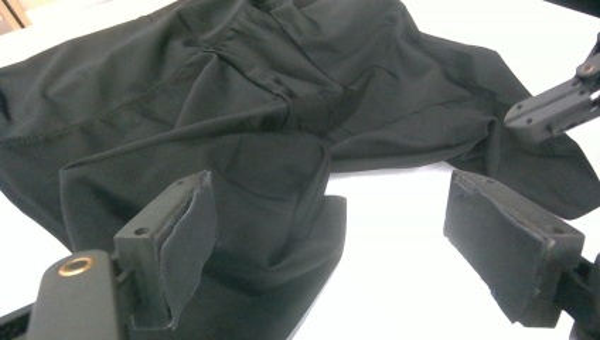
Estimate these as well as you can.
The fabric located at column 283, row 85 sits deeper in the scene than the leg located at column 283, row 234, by 6.4 centimetres.
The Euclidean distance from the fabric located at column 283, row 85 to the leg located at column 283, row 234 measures 11.4 centimetres.
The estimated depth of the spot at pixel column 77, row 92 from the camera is 21.6 centimetres.
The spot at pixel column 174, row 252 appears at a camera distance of 7.1 centimetres.
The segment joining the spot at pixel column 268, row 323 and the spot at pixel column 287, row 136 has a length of 9.9 centimetres.
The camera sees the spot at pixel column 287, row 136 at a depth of 18.0 centimetres.
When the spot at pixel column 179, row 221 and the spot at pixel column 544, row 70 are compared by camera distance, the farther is the spot at pixel column 544, row 70.
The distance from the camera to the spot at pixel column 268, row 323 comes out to 13.7 centimetres.
